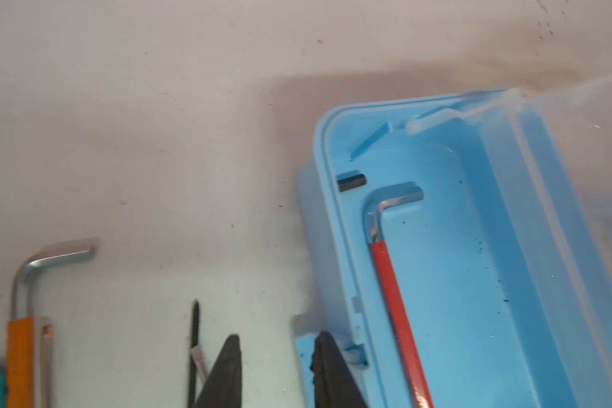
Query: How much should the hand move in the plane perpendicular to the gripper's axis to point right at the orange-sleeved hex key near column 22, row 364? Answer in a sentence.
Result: The gripper is lined up with the orange-sleeved hex key near column 22, row 364 once it moves 13.1 cm to the left and 7.8 cm down.
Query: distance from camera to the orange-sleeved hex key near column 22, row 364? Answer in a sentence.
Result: The orange-sleeved hex key near column 22, row 364 appears at a camera distance of 17.5 cm.
